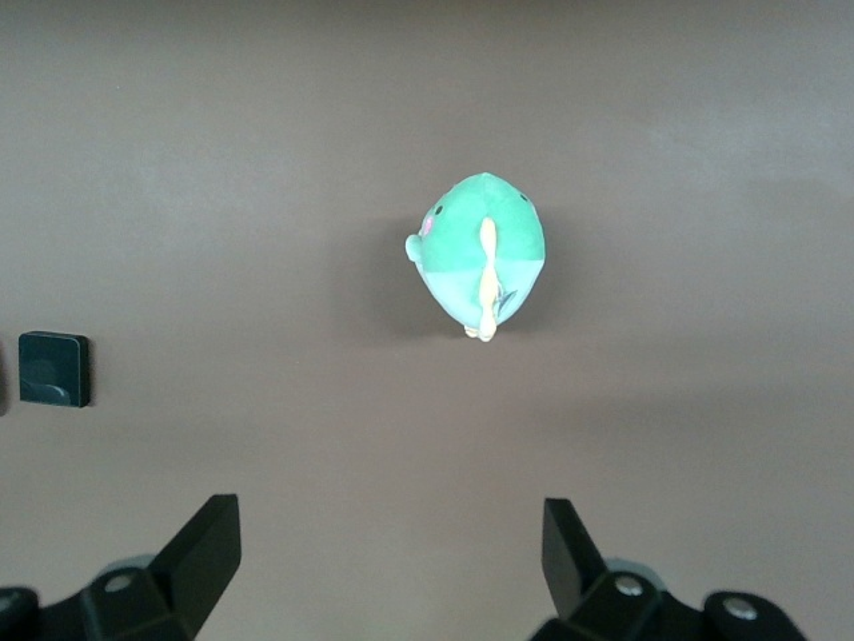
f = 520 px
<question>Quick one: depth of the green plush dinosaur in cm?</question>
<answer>39.6</answer>
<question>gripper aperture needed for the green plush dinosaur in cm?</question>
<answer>10.9</answer>
